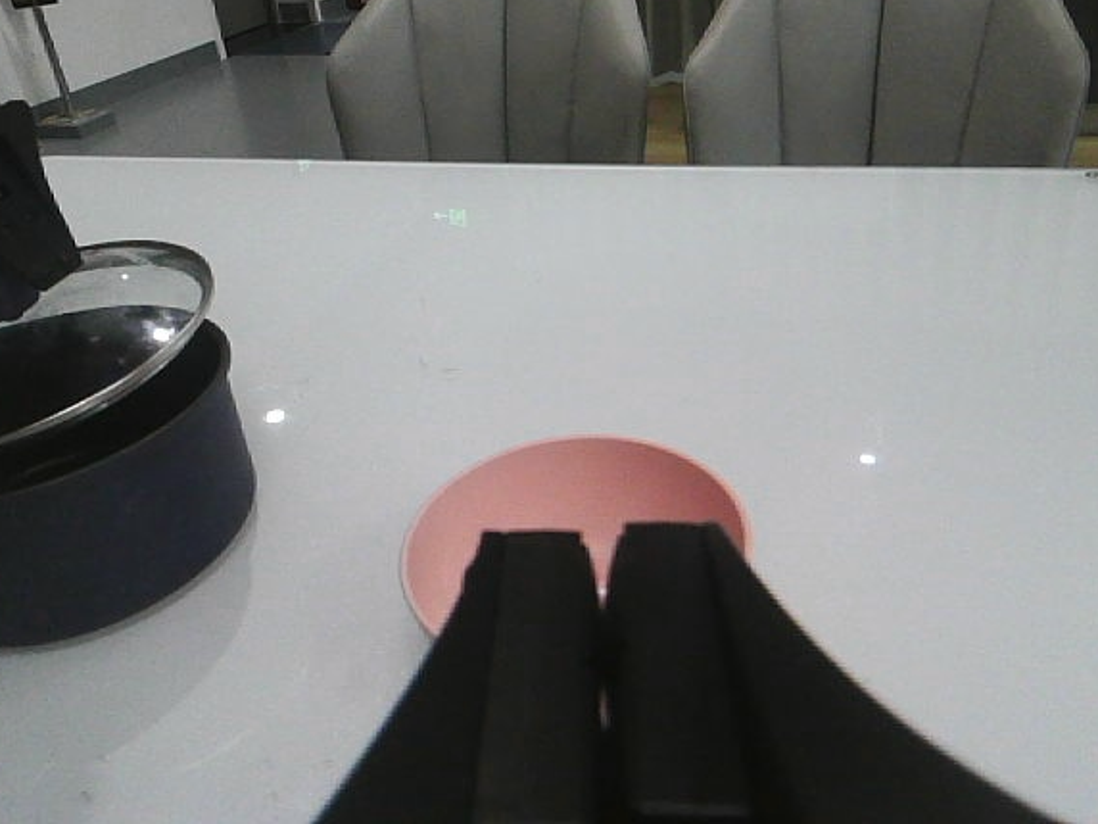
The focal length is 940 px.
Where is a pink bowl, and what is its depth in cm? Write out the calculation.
Position in the image: (592, 486)
Edge pixels: (401, 557), (722, 483)
Size in the image = sqrt((722 - 401)^2 + (557 - 483)^2) = 329 px
True size ≈ 13.7 cm
Depth = focal length * true size / size in the image = 940 * 13.7 / 329 = 39.1 cm
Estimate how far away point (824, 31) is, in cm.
122.2
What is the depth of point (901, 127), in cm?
122.9
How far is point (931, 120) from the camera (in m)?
1.204
